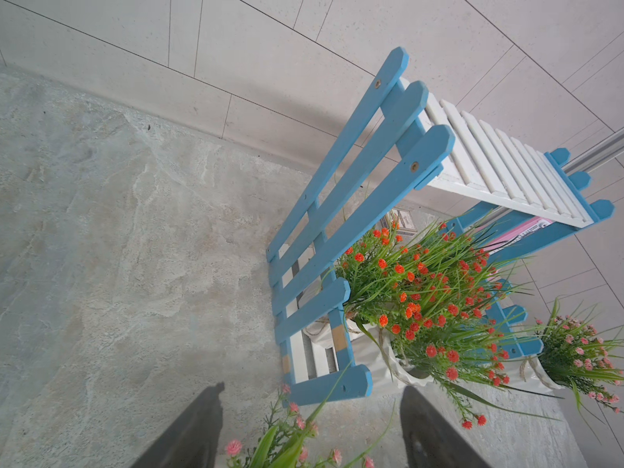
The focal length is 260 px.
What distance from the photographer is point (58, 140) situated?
0.35m

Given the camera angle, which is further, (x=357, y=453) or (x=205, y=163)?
(x=205, y=163)

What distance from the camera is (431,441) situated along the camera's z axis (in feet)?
0.21

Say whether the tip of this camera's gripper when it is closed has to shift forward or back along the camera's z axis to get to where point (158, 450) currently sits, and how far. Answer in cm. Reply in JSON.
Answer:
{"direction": "back", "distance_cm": 3.2}

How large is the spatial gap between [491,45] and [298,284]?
18.38 inches

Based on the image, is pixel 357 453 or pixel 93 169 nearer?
pixel 357 453

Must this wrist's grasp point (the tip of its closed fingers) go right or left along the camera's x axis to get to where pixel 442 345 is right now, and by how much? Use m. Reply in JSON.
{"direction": "right", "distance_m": 0.126}

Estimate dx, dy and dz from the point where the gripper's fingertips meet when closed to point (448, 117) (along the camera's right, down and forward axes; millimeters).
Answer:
(120, -150, 140)

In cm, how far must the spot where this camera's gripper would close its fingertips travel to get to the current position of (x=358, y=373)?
12.5

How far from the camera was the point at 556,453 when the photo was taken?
46.9cm

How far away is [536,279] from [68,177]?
0.97m

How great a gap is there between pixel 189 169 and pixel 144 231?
0.12 m

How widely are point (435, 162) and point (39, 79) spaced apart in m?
0.54

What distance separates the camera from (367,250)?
26.6cm

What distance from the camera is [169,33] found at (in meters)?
0.38

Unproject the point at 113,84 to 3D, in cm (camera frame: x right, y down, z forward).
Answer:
(-31.0, -21.9, 41.7)

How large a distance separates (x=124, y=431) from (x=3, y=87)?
17.20 inches

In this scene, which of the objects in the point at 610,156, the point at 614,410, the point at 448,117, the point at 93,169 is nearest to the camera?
the point at 448,117

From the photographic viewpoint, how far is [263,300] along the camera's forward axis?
1.195ft

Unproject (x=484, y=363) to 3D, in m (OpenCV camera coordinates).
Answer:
(0.174, 0.122, 0.259)

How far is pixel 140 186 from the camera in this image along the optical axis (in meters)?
0.37

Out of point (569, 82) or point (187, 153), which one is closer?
point (187, 153)

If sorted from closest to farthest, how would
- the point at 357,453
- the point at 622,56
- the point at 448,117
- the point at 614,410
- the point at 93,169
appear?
the point at 448,117 → the point at 357,453 → the point at 93,169 → the point at 614,410 → the point at 622,56

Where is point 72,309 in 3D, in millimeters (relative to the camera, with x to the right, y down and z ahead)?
(-248, 73, 269)

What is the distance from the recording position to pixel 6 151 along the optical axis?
31.6cm

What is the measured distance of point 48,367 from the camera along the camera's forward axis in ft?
0.79

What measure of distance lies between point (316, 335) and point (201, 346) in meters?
0.14
